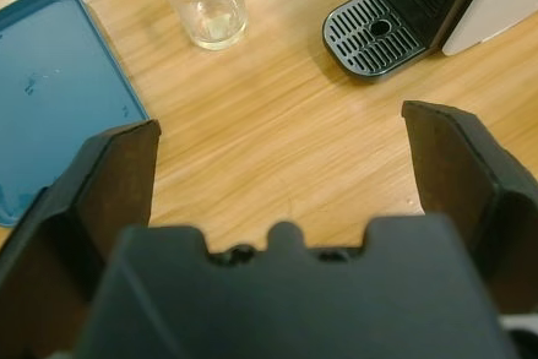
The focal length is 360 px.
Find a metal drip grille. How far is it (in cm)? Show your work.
Pixel: (364, 33)
Edges: (343, 5), (392, 69)
Size in pixels = √((392 - 343)² + (69 - 5)²) = 81 px
Real size ≈ 8.1 cm
Distance = focal length × real size / size in pixels = 360 × 8.1 / 81 = 36.0 cm
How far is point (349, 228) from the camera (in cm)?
31.6
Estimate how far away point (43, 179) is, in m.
0.35
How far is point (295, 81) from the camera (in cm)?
36.2
